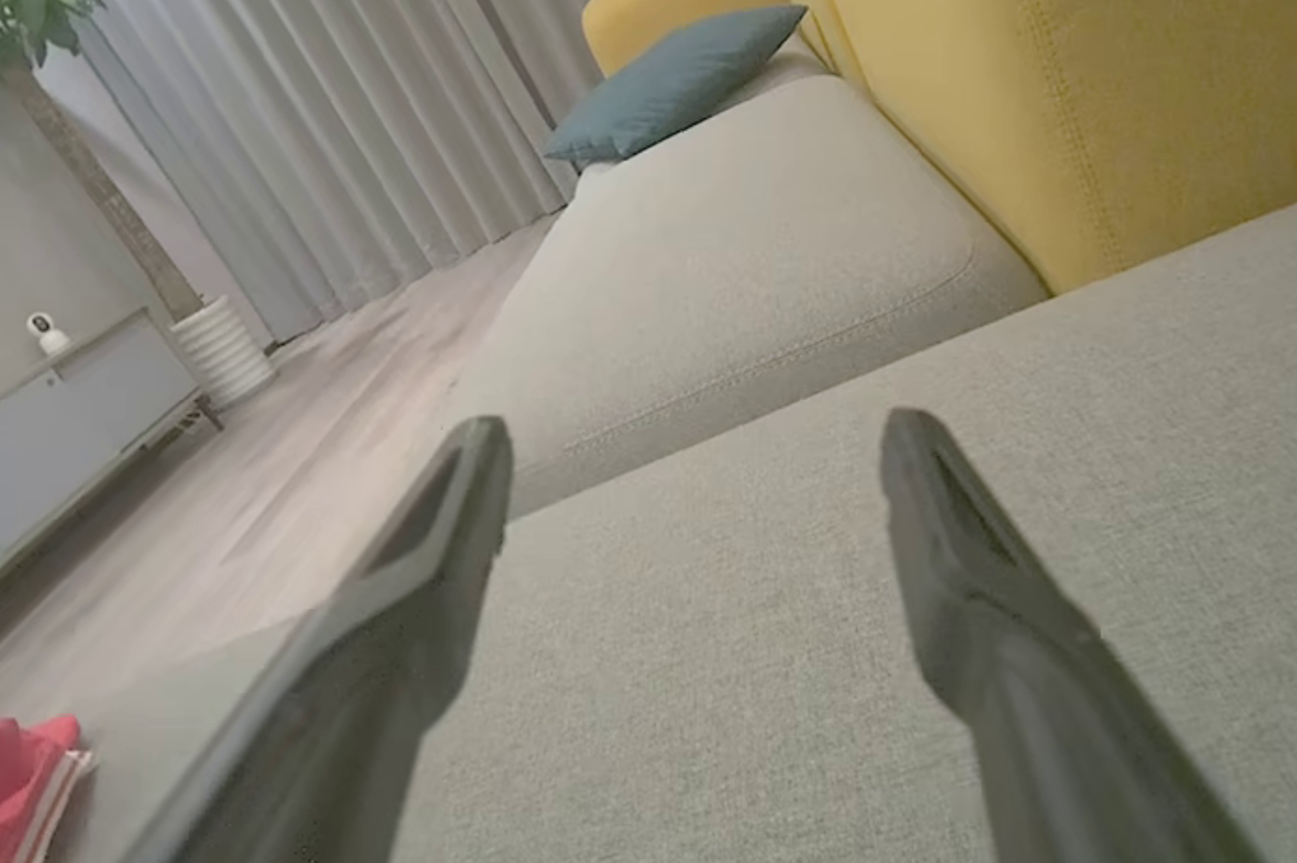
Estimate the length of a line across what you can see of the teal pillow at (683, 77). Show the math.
Real size ≈ 51.4 cm
Endpoints: (569, 162), (781, 6)
Size in pixels = √((781 − 569)² + (162 − 6)²) = 263 px
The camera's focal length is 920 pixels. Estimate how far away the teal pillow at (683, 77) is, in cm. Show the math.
Depth = focal length × real size ÷ size in pixels = 920 × 51.4 ÷ 263 = 179.8 cm
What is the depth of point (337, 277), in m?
4.126
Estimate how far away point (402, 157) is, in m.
3.891
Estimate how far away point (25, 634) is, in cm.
216.7
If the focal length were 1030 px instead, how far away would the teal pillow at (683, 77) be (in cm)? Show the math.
Depth = focal length × real size ÷ size in pixels = 1030 × 51.4 ÷ 263 = 201.3 cm
